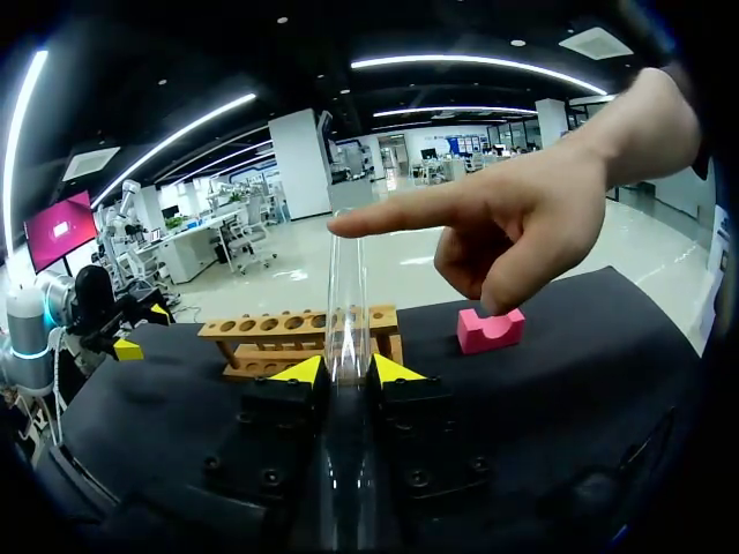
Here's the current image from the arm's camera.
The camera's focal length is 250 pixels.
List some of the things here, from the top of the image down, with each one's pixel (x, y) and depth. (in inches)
green potted plant: [172, 223], 134.7 in
office chair: [249, 234], 125.5 in
white desk: [186, 254], 124.8 in
pink block: [475, 334], 9.6 in
wooden test tube rack: [256, 368], 11.2 in

